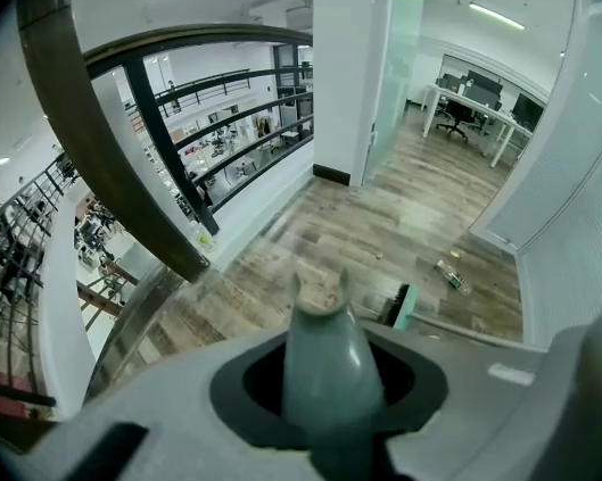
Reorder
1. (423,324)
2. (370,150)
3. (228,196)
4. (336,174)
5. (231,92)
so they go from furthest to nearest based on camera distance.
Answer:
(231,92)
(336,174)
(370,150)
(228,196)
(423,324)

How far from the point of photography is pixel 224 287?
853 mm

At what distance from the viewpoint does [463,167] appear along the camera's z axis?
153.5cm

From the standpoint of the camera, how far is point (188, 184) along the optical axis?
688mm

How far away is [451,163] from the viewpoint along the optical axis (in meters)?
1.58

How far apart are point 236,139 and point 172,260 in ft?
22.77

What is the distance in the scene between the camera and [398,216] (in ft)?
3.50

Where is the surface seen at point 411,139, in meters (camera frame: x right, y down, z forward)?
(1.572, -1.489, 1.983)

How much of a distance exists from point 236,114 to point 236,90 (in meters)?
7.43

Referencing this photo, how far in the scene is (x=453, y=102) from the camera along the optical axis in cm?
193.3

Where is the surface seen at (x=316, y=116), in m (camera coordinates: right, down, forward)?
(0.093, -0.851, 1.025)

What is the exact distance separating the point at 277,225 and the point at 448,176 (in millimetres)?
1834

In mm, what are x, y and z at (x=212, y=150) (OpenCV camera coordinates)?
(-3149, -3106, 5350)

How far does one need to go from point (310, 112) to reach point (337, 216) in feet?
18.21

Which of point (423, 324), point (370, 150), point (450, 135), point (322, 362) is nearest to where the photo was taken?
point (322, 362)

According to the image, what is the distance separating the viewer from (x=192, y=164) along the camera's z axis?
16.783 ft

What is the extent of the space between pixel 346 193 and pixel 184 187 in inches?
40.41

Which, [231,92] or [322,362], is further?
[231,92]

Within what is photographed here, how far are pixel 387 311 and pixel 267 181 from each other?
3.698 ft

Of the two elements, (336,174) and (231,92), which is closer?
(336,174)

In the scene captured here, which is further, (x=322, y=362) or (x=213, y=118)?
(x=213, y=118)

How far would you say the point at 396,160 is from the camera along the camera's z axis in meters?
1.55

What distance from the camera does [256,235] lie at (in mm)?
1044
